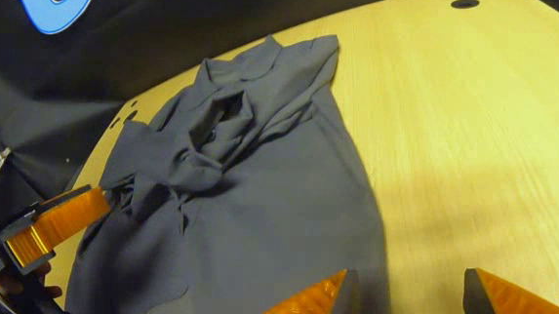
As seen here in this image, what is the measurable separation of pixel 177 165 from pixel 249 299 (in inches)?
6.97

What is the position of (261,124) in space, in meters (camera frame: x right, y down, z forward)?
(-0.022, -0.043, 0.374)

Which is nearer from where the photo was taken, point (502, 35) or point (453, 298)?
point (453, 298)

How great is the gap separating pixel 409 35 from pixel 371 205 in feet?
1.107

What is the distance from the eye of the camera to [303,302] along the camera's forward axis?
11.8 centimetres

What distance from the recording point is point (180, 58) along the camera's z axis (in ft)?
2.387

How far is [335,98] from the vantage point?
0.386 meters

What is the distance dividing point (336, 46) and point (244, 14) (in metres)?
0.275

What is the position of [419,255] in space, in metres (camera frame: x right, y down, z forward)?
(0.094, 0.083, 0.197)

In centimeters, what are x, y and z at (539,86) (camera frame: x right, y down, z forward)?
(26.2, -8.6, 23.3)

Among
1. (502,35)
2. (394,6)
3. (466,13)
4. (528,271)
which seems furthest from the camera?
(394,6)

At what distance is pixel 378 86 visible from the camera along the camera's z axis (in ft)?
1.186

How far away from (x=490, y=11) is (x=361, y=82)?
0.279 meters

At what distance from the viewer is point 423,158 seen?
25.3 cm

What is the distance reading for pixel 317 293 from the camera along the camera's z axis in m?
0.126

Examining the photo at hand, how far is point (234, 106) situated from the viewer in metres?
0.369

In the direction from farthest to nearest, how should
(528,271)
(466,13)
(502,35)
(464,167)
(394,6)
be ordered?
(394,6)
(466,13)
(502,35)
(464,167)
(528,271)

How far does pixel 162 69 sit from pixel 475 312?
836 mm

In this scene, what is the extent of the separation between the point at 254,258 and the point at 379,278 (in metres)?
0.118

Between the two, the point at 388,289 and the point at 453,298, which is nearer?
the point at 453,298

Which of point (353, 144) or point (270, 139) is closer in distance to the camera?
point (353, 144)

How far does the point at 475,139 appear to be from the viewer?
0.235 meters

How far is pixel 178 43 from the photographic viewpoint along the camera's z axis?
68.4cm
